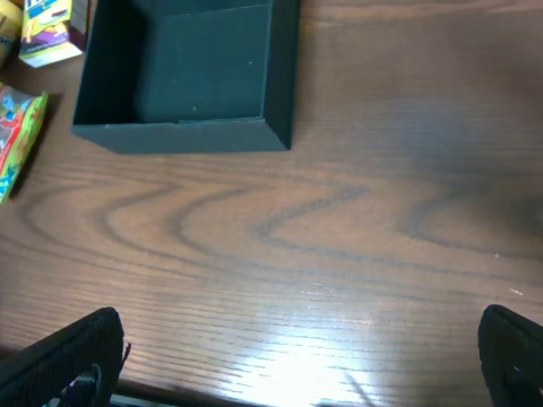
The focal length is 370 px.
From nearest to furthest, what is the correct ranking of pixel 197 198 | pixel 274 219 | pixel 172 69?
pixel 274 219
pixel 197 198
pixel 172 69

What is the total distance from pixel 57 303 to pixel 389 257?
35.8 centimetres

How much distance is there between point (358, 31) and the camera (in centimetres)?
37.6

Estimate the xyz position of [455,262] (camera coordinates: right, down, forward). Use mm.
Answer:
(158, 51, 304)

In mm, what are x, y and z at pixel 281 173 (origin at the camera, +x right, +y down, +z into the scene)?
(10, -30, 368)

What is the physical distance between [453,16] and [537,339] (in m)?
0.373

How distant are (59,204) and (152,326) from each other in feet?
0.621

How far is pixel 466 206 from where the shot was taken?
31.1cm

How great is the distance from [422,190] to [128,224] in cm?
30.6

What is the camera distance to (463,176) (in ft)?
1.038

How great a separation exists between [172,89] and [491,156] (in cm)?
34.2

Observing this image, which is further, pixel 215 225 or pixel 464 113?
pixel 215 225

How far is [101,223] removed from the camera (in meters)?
0.420

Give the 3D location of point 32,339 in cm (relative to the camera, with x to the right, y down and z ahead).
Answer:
(-26.0, 14.9, 41.5)

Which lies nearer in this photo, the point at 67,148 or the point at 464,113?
the point at 464,113

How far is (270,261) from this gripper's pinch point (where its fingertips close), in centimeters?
25.9

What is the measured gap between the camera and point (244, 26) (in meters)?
0.418

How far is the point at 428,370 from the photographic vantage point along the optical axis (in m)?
0.294

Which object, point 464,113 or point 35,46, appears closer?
point 464,113

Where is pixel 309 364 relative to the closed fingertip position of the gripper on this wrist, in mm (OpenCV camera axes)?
(28, 108, 228)

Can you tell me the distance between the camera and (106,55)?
0.399 metres

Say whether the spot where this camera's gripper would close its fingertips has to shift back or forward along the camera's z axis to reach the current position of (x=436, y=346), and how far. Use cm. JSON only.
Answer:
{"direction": "forward", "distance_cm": 20.1}

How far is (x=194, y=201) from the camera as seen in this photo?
39.1cm

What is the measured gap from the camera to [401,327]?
1.008 feet

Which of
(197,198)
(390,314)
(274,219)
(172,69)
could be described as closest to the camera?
(390,314)

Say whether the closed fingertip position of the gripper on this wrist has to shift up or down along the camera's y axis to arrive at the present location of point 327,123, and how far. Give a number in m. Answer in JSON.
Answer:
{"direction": "up", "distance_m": 0.114}

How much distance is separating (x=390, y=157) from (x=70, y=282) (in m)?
0.365
